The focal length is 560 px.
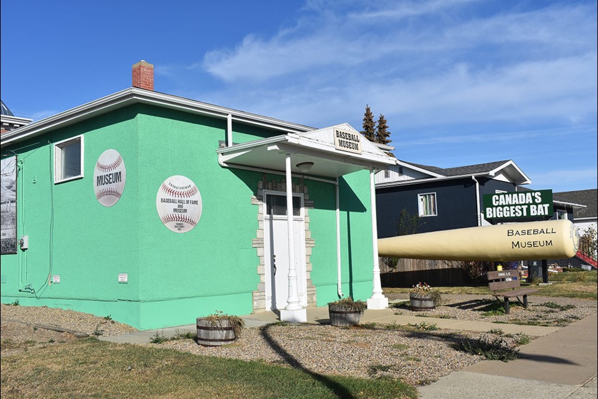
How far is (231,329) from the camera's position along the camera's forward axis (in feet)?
30.1

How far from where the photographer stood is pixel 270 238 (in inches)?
559

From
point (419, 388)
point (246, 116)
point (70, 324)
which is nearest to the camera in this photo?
point (419, 388)

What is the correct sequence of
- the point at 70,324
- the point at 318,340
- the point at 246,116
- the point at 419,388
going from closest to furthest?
the point at 419,388 < the point at 318,340 < the point at 70,324 < the point at 246,116

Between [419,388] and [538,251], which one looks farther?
[538,251]

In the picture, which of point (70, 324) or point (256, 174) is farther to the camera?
point (256, 174)

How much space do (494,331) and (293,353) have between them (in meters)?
4.20

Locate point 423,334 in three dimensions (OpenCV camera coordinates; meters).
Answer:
(2.28, 2.46, 10.15)

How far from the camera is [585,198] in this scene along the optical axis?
43.0 metres

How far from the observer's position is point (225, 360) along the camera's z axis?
26.0 ft

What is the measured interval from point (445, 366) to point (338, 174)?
9.15m

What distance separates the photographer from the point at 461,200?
2597 cm

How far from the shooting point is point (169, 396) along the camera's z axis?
20.1ft

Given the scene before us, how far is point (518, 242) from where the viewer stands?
15.6 metres

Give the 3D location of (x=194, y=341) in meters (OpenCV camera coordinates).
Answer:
(-1.81, 2.46, 9.61)

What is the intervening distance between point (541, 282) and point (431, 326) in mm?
14578

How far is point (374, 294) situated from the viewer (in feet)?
47.9

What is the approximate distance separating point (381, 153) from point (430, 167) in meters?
15.1

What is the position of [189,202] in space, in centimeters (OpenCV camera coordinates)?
(-244, 8, 1243)

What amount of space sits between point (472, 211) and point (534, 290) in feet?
36.8

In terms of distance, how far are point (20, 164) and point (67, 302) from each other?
460 centimetres

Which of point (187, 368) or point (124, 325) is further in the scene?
point (124, 325)

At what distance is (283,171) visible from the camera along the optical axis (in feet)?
48.8
